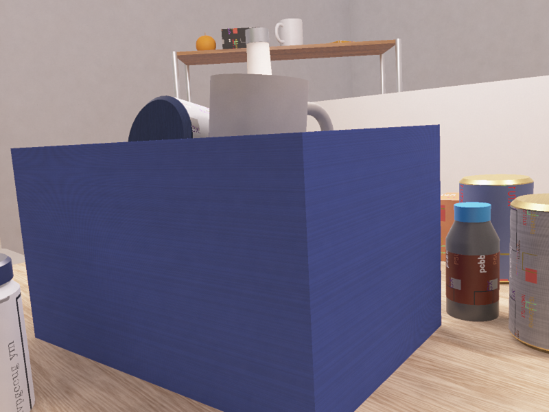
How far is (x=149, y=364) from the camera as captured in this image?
35.3 centimetres

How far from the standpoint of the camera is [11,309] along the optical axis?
11.81 inches

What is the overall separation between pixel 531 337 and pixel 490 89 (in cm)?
58.4

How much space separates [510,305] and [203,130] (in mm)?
274

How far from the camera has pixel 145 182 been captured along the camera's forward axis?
326 mm

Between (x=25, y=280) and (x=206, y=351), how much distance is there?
0.435m

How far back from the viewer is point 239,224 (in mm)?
281

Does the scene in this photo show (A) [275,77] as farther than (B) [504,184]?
No

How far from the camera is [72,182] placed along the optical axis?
378 mm

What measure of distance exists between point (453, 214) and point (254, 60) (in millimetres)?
312

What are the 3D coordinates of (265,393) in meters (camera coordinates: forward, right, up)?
(0.289, -0.005, -0.108)

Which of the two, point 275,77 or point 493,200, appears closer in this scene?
point 275,77

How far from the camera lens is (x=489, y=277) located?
0.426 m

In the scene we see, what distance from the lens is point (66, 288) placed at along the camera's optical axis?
405mm

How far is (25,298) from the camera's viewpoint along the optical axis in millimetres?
571

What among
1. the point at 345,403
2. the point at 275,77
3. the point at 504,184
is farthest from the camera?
the point at 504,184

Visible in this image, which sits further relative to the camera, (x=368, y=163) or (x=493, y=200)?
(x=493, y=200)

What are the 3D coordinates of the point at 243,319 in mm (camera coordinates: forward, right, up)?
(290, -18, -66)

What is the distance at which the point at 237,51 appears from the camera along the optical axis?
156.9cm

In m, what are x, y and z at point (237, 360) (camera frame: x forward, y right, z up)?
(0.299, -0.022, -0.092)

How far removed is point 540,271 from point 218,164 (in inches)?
9.62

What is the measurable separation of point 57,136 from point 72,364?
2561mm

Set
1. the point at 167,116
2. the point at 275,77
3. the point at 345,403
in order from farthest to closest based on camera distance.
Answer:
1. the point at 167,116
2. the point at 275,77
3. the point at 345,403
